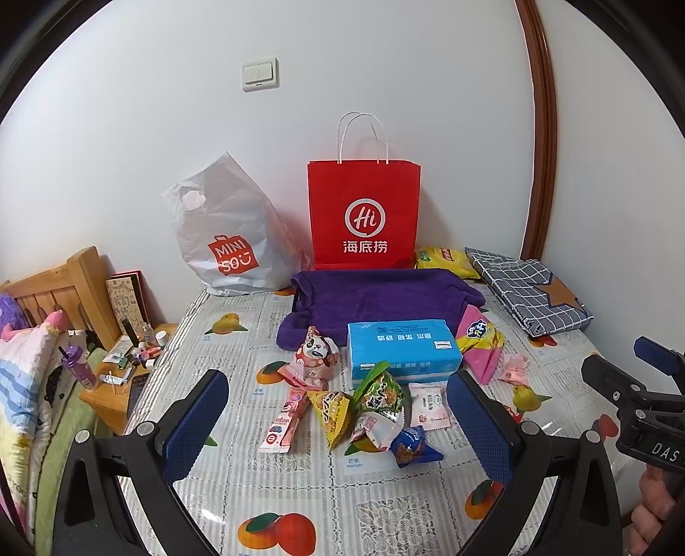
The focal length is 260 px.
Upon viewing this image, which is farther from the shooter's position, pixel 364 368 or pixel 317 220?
pixel 317 220

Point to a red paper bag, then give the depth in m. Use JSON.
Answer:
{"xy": [364, 214], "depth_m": 0.519}

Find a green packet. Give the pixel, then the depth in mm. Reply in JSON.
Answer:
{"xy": [381, 391], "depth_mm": 283}

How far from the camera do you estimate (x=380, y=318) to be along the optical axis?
48.5cm

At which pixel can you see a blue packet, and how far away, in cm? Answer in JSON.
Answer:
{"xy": [413, 444], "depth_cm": 25.3}

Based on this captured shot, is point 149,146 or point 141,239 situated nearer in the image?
point 149,146

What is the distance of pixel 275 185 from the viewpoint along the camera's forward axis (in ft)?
1.942

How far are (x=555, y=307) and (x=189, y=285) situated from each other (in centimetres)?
99.7

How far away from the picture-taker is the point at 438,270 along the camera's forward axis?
0.571 meters

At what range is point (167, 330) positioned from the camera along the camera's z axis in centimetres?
74.3

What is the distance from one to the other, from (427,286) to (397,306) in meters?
0.104

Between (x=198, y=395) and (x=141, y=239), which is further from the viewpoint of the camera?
(x=141, y=239)

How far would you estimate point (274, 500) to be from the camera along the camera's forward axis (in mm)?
214

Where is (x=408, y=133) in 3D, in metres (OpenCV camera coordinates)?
(0.173, -0.403, 0.537)

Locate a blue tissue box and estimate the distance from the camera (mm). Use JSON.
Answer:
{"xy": [402, 349], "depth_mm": 338}

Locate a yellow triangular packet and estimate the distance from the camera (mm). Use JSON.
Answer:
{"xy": [332, 412], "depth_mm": 276}

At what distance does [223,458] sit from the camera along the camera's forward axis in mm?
253

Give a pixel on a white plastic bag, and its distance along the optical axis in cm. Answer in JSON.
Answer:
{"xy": [226, 243], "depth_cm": 49.5}

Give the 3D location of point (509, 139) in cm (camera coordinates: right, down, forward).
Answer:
(48.8, -45.1, 52.8)

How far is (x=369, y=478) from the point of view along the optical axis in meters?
0.238

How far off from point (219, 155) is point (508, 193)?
0.804 m

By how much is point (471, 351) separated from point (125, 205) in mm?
938

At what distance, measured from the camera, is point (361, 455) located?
26.3cm
